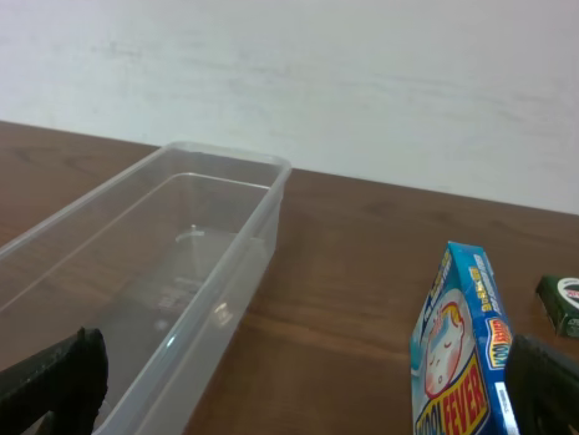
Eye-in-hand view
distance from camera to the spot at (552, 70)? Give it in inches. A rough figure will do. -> about 18 inches
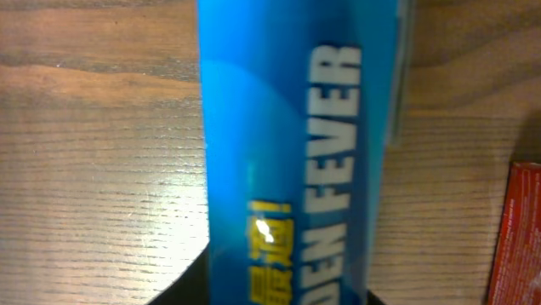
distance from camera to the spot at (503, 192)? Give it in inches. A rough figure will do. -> about 5 inches
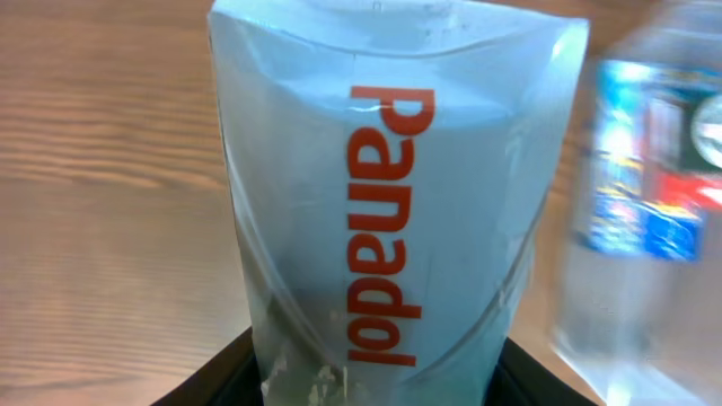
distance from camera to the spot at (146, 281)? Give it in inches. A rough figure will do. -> about 13 inches
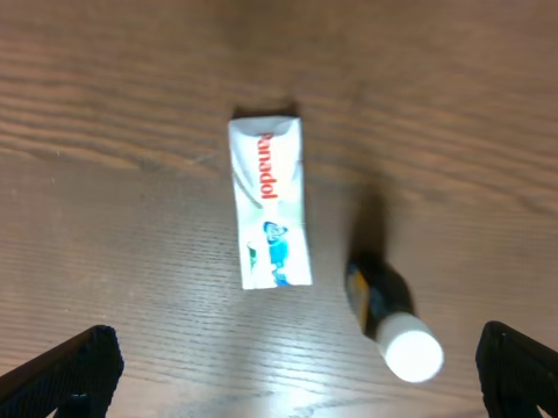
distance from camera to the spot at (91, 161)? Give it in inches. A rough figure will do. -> about 11 inches
